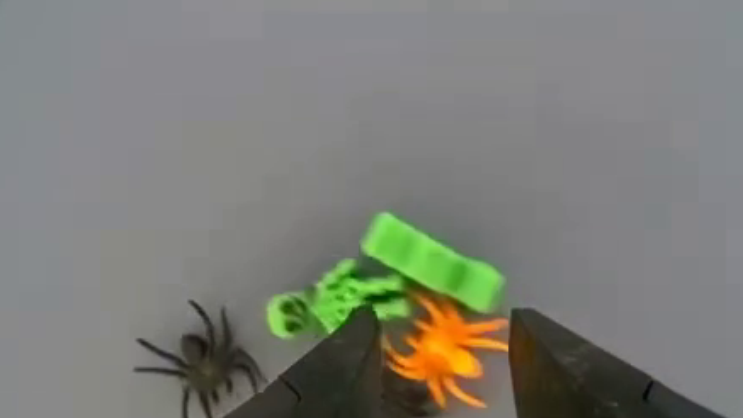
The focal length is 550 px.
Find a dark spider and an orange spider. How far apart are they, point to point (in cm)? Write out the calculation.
Dark spider: pixel (208, 364), depth ≈ 14.7 cm
Orange spider: pixel (442, 361), depth ≈ 14.0 cm
Difference across the image ≈ 6.2 cm
Depth difference = 14.7 - 14.0 = 0.7 cm
Straight-line distance = sqrt(difference across the image^2 + depth difference^2) = sqrt(6.2^2 + 0.7^2) = 6.2 cm
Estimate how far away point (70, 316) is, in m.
0.151
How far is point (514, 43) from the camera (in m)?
0.138
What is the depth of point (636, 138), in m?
0.137
